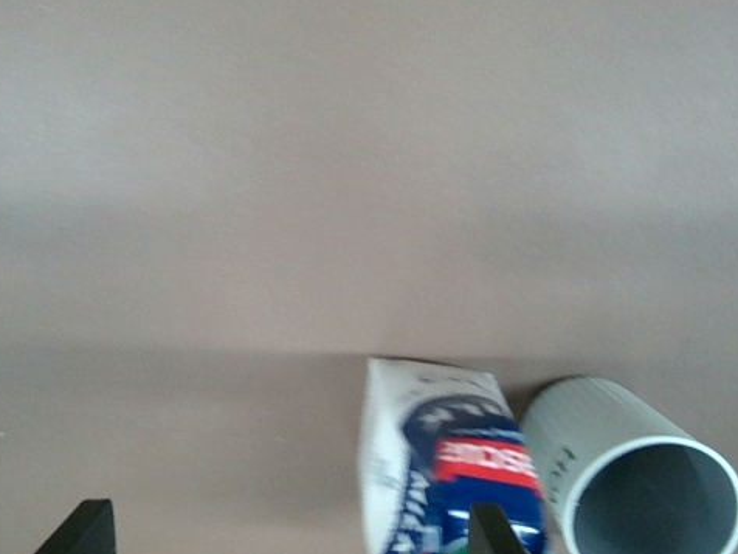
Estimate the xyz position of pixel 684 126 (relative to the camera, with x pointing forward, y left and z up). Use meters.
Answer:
(0.346, -0.173, 0.082)

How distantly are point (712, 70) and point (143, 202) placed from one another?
326 mm

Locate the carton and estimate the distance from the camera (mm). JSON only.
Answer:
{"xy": [442, 528], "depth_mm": 191}

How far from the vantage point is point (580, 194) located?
35.1 centimetres

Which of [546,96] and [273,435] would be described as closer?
[546,96]

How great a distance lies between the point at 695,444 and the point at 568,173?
0.517 ft

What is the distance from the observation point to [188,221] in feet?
1.156

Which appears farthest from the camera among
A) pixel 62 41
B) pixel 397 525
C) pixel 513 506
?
pixel 62 41

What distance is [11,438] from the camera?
373mm

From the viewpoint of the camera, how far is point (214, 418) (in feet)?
1.218

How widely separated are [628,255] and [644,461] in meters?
0.120

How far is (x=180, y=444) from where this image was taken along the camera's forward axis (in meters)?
0.374

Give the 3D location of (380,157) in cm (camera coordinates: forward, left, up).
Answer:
(34.7, -0.6, 6.8)

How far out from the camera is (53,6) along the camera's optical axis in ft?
1.095

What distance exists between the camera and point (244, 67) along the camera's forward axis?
33.9 cm

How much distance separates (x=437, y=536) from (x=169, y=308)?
0.758 feet

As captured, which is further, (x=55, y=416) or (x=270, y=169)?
(x=55, y=416)

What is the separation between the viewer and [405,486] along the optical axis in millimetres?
251
